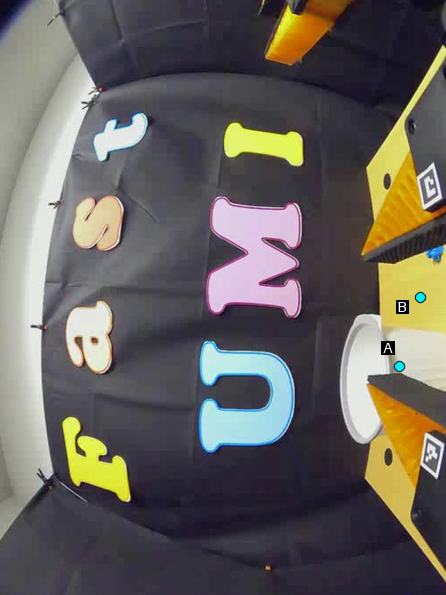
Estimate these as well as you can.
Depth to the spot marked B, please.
51.1 centimetres
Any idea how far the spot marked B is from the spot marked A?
30.3 centimetres
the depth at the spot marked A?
33.8 centimetres
